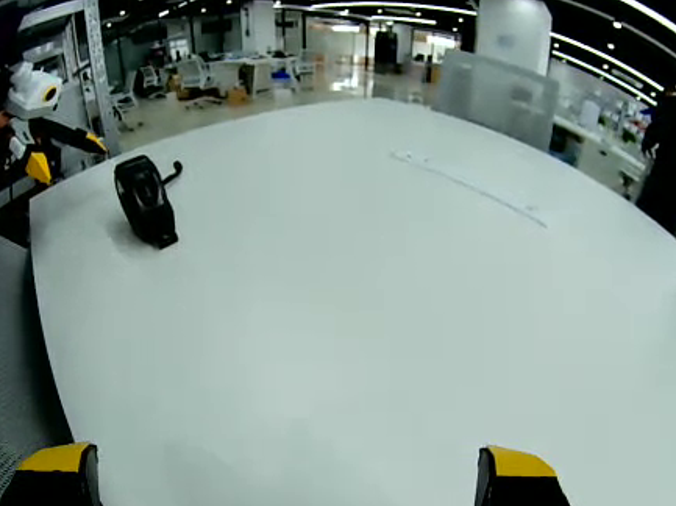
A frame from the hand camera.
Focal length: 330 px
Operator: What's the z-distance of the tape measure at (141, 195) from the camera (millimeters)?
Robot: 299
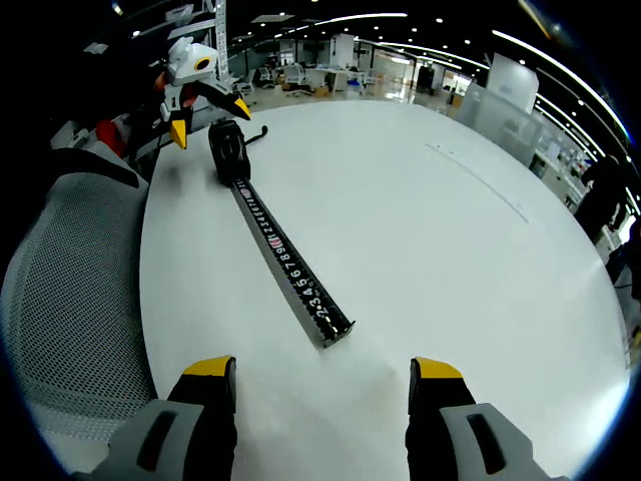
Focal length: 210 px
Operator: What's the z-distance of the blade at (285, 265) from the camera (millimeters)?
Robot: 177
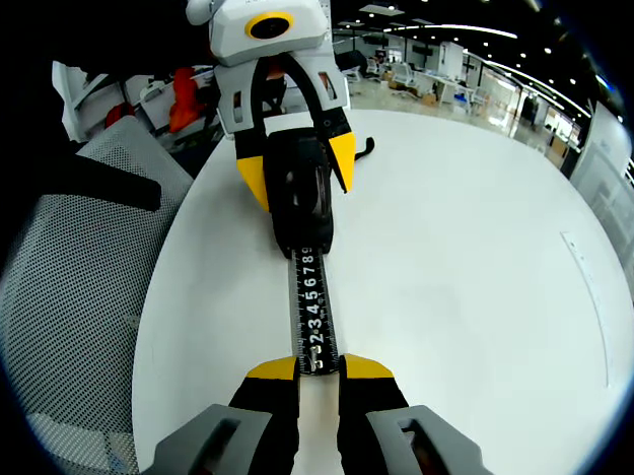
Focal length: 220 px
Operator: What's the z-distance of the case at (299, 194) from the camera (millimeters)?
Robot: 141
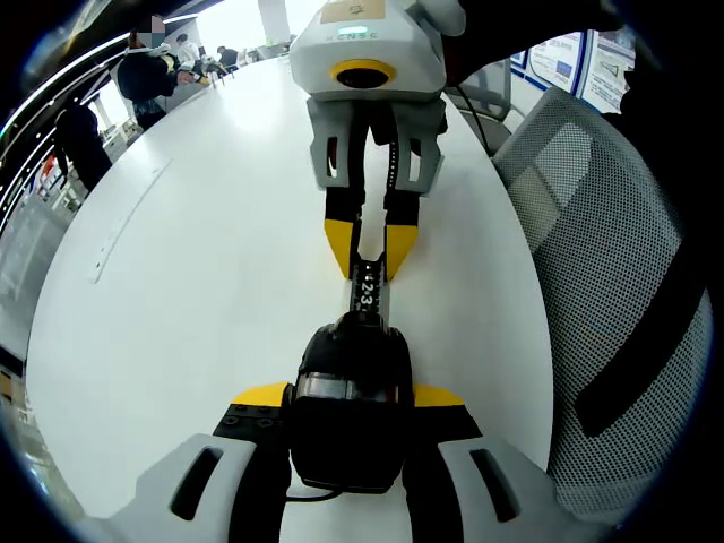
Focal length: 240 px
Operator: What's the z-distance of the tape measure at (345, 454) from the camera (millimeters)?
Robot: 66
